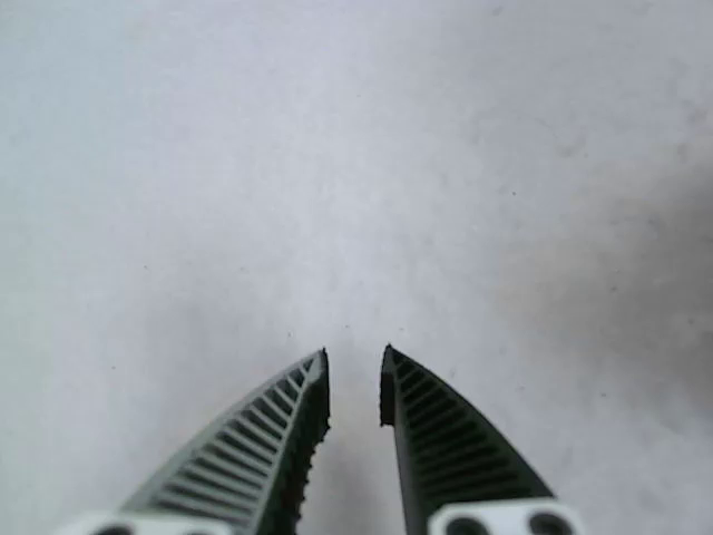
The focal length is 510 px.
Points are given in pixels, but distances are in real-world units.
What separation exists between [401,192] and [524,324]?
0.211ft

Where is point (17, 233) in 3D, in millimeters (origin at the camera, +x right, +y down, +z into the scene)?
(-151, -13, 234)

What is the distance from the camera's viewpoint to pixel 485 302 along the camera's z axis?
0.166 metres

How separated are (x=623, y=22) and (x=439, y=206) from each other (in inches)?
3.47

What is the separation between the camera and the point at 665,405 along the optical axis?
5.56 inches

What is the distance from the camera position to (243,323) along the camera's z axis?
190 mm

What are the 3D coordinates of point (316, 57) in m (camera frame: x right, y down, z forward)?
(-0.012, -0.086, 0.213)

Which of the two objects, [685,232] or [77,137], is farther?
[77,137]

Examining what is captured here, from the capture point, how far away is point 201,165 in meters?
0.214

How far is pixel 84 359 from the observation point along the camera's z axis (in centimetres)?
20.6

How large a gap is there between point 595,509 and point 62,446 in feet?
0.614

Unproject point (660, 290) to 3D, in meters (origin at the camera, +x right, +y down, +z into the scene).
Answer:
(0.093, 0.009, 0.150)

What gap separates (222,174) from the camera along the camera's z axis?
21.0cm

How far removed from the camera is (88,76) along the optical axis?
25.4 cm

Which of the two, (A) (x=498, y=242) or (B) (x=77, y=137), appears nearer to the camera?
(A) (x=498, y=242)

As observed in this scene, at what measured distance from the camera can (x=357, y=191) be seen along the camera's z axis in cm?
19.2

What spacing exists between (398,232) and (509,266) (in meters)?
0.041

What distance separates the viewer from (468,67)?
189 millimetres

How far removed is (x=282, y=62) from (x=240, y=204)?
6.6 centimetres

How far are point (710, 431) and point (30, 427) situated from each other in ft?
0.774

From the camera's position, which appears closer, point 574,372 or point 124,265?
point 574,372
